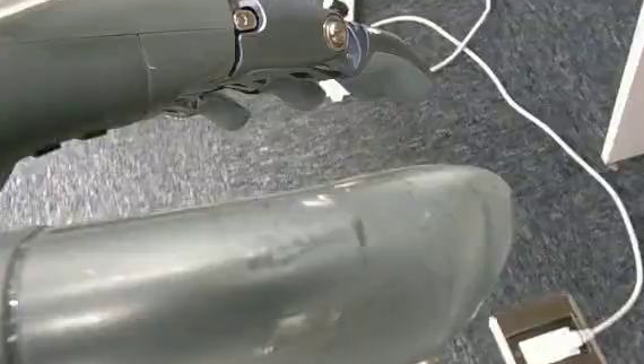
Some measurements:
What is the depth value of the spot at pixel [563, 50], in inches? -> Maybe 32.9 in.
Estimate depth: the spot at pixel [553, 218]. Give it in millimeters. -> The camera is 718 mm from the spot at pixel [553, 218].
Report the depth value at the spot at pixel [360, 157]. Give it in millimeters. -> I'd say 794 mm.
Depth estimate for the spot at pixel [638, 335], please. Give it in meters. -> About 0.644 m.
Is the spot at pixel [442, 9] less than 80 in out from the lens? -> yes
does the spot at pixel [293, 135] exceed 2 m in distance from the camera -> no
